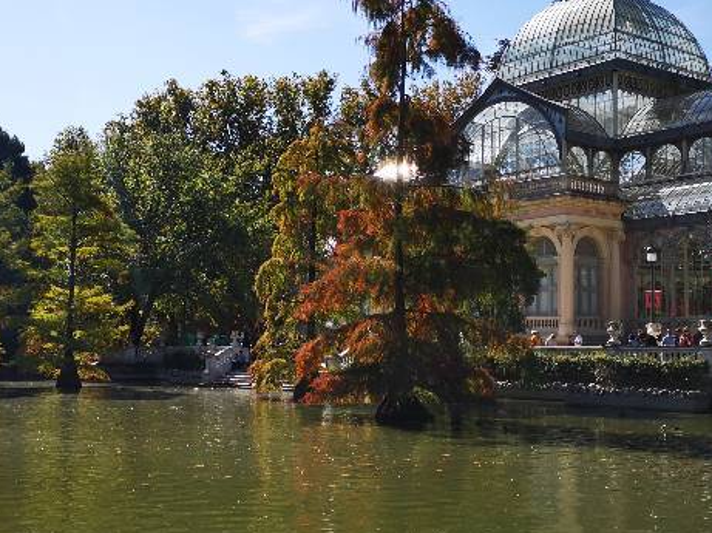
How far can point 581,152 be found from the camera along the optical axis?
56906 millimetres

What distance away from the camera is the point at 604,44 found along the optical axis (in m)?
60.4

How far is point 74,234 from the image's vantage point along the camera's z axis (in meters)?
45.4

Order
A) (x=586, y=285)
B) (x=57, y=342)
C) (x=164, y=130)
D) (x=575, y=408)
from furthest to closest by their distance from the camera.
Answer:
(x=164, y=130) → (x=586, y=285) → (x=57, y=342) → (x=575, y=408)

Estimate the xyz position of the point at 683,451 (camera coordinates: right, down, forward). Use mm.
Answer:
(7044, 3998, 22101)

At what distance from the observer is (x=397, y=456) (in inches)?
804

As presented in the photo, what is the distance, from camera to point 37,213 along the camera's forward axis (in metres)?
46.0

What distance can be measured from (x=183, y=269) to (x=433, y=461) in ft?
109

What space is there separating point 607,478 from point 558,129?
38762 mm

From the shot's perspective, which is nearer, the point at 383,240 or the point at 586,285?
the point at 383,240

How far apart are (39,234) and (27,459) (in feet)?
130

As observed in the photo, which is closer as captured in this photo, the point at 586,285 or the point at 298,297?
the point at 298,297

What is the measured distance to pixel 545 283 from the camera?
53.1 m

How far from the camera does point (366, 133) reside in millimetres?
31372

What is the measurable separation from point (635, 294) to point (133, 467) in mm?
40400

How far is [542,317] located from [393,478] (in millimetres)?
36956

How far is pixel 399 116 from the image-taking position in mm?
30196

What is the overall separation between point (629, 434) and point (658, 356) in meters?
10.2

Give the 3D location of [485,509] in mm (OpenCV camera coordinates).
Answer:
(1806, 3389, 14200)

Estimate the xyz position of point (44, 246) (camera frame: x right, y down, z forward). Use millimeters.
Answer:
(-14265, -919, 45732)

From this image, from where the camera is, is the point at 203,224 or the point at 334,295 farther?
the point at 203,224

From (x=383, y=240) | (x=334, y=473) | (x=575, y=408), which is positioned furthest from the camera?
(x=575, y=408)

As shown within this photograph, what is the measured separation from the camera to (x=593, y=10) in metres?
62.2
